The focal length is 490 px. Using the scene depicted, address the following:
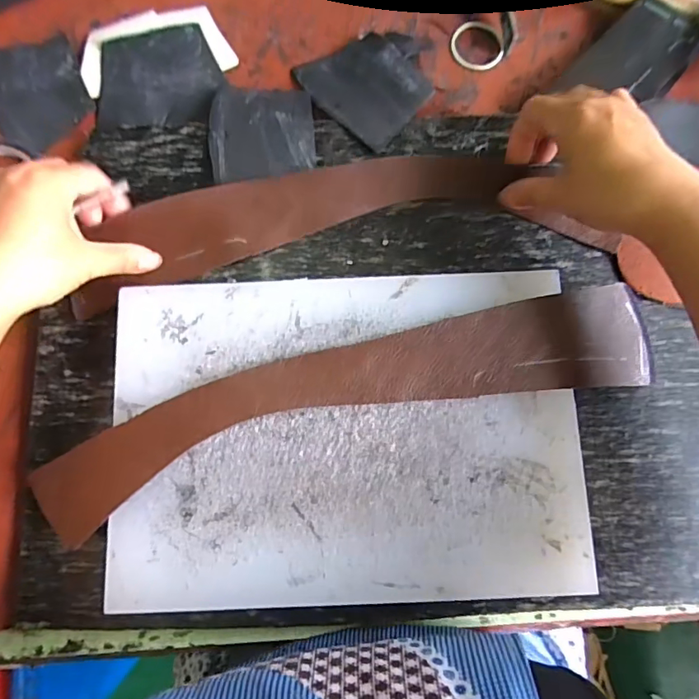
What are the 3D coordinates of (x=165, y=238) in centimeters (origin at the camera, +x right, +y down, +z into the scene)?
(-13.1, -7.9, 35.1)

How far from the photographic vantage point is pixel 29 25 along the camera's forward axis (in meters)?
0.411

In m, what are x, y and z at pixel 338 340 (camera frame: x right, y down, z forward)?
(-0.007, -0.006, 0.323)

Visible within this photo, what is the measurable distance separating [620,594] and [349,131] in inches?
14.76

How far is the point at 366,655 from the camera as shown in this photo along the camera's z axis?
9.89 inches

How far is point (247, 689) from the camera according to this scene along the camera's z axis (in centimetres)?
23.2

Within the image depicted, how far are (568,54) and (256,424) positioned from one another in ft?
1.265

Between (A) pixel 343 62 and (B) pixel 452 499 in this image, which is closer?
(B) pixel 452 499

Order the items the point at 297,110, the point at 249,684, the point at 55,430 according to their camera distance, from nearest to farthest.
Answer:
1. the point at 249,684
2. the point at 55,430
3. the point at 297,110

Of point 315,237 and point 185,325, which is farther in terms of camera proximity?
point 315,237

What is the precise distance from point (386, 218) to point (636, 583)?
0.299 metres

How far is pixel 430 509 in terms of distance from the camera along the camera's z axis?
0.303 m

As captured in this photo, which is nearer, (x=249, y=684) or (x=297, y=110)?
(x=249, y=684)

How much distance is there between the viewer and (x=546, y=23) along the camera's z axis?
0.413 m

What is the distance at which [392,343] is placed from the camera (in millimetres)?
320

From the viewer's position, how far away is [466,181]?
0.369 meters

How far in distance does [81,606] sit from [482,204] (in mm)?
391

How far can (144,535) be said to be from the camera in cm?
30.2

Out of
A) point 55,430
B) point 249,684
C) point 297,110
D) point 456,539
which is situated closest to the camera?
point 249,684

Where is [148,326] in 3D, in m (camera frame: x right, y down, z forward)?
(-0.132, -0.015, 0.325)

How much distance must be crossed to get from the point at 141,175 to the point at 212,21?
5.81 inches

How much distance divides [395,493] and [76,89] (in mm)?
394

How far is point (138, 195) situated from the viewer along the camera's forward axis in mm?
367
